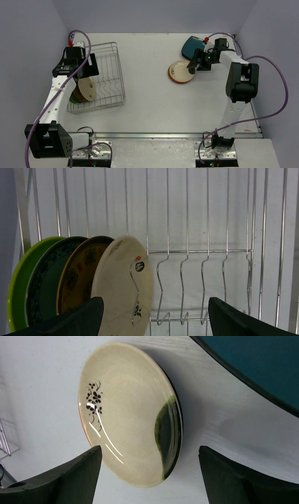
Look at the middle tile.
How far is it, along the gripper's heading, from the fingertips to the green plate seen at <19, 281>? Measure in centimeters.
2 cm
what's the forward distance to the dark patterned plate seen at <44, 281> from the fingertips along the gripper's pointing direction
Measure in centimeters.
4 cm
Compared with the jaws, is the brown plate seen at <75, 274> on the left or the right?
left
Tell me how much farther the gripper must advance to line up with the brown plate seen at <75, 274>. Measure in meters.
0.05 m
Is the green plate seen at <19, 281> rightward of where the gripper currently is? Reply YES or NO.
NO
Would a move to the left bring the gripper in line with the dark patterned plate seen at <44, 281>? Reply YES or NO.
YES
